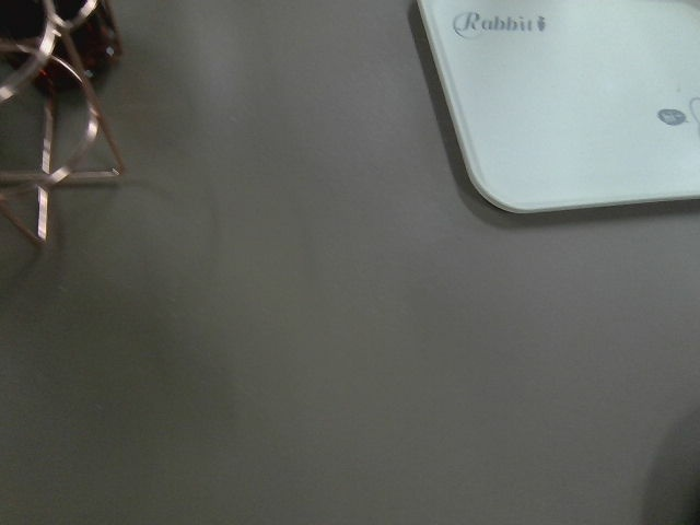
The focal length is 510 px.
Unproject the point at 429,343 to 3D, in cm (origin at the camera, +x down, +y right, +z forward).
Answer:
(4.8, 4.8, 31.2)

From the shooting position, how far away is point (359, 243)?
13.28 inches

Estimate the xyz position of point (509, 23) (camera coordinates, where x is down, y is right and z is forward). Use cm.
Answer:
(-21.1, 13.8, 44.3)

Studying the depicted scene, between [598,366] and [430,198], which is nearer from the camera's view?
[598,366]

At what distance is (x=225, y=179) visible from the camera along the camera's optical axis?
34.1 centimetres

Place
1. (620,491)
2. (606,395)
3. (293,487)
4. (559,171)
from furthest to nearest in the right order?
(559,171) > (606,395) > (620,491) > (293,487)

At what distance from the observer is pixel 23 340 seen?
0.279 metres

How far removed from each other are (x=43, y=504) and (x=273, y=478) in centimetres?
11.3

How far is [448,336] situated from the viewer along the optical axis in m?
0.316

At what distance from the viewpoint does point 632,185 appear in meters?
0.379

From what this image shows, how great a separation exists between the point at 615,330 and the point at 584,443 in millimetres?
79

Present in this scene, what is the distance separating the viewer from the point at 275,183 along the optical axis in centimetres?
34.6

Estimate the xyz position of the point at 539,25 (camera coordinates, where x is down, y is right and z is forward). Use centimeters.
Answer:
(-21.2, 16.7, 44.8)

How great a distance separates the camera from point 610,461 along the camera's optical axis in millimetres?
301

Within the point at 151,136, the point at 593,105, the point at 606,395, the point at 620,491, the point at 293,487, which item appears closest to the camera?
the point at 293,487

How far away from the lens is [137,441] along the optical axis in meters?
0.268

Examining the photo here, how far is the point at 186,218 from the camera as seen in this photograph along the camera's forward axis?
0.324 meters

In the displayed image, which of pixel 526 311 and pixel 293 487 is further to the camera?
pixel 526 311

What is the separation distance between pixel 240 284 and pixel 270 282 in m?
0.019

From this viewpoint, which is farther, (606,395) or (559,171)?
(559,171)

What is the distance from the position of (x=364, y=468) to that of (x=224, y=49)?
12.50 inches

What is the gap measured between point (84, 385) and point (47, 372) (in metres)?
0.021
